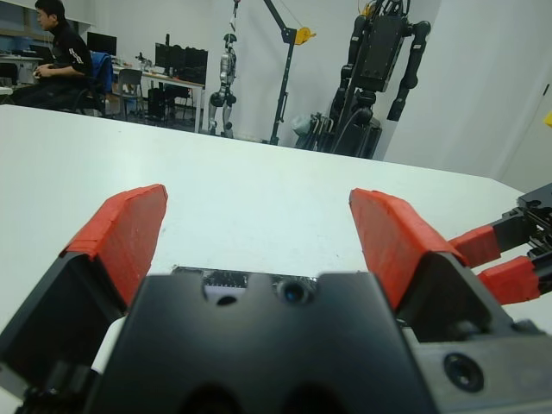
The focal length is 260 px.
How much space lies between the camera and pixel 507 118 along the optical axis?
2591mm

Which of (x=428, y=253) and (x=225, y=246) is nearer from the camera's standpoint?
(x=428, y=253)

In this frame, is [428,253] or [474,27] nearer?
[428,253]

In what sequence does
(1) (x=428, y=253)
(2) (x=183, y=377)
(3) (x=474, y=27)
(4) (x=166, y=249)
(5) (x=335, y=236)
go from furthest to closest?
1. (3) (x=474, y=27)
2. (5) (x=335, y=236)
3. (4) (x=166, y=249)
4. (1) (x=428, y=253)
5. (2) (x=183, y=377)

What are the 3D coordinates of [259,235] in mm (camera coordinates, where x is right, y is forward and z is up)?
(-2, 283, -19)

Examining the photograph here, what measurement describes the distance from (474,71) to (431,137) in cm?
68.2

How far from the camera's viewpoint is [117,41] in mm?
3053

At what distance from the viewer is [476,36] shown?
231.3 centimetres

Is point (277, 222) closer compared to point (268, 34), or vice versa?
point (277, 222)

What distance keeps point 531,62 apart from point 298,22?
7.624 feet

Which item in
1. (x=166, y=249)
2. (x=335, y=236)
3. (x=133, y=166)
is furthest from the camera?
(x=133, y=166)

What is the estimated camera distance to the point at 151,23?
2972mm

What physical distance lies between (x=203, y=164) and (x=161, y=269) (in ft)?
0.993

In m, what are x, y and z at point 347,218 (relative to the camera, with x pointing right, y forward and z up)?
(0.122, 0.366, -0.001)

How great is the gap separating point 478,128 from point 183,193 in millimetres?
3424

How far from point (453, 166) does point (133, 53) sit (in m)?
3.917

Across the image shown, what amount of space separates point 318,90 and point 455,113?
1.443m

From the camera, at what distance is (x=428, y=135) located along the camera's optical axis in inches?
107.44

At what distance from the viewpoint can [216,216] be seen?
302 millimetres

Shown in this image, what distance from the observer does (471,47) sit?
7.730ft

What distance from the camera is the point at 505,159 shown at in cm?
276.8

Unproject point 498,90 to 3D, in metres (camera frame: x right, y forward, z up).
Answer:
(2.349, 2.487, 1.259)

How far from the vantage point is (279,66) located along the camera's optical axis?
297.9cm
